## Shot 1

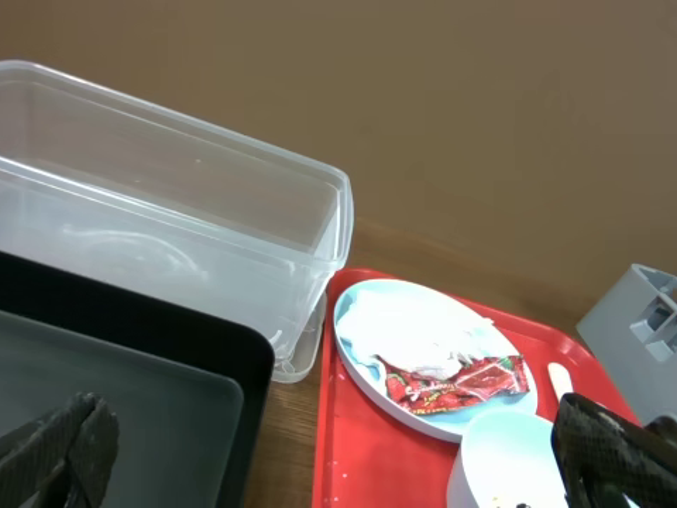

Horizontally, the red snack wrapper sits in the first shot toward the right.
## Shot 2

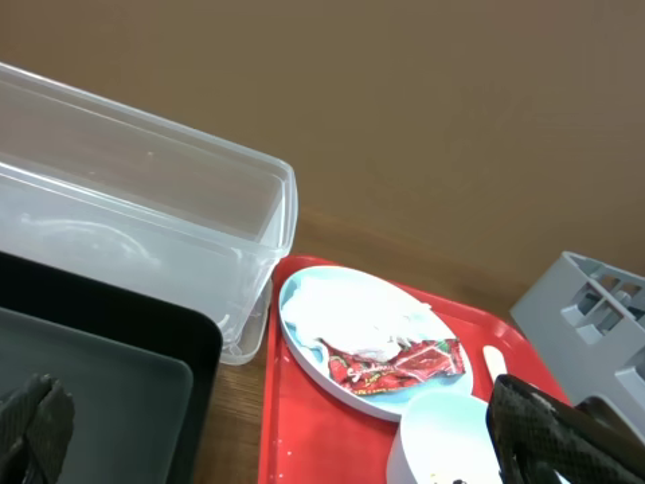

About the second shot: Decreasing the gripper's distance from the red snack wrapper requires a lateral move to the right.
